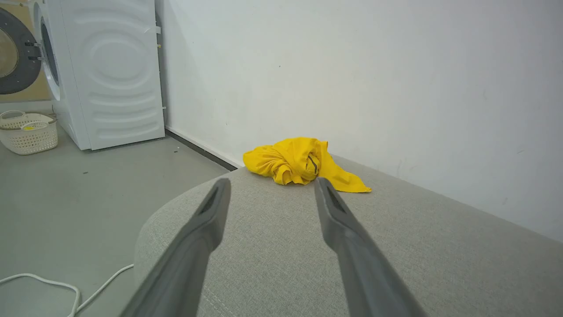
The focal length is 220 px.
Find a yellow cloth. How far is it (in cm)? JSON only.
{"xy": [296, 160], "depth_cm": 41.1}
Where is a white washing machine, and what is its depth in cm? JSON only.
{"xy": [94, 34], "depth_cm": 104.1}
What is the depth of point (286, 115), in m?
0.90
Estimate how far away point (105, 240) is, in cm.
72.0
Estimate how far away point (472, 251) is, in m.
0.30
